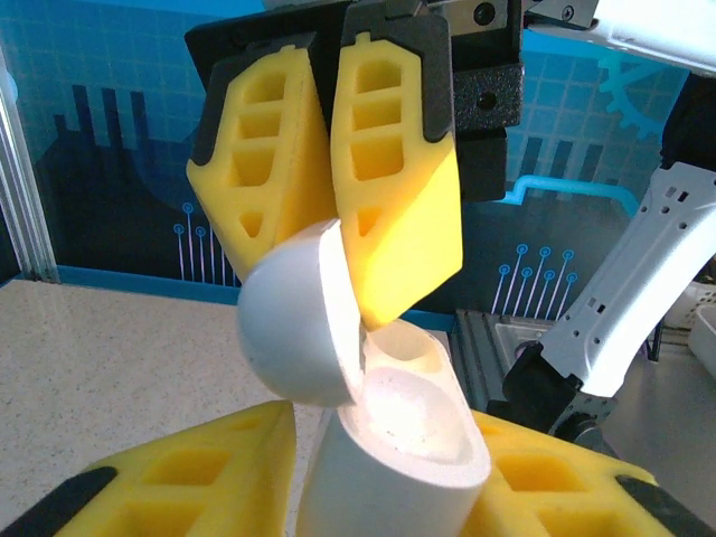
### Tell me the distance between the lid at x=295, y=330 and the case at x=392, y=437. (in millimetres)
19 millimetres.

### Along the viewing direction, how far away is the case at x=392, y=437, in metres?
0.057 metres.

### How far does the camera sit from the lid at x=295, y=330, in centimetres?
5.8 centimetres.

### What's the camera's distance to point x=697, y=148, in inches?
12.9 inches.

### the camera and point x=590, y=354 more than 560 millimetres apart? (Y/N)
N.

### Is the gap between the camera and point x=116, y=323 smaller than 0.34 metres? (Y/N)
N.

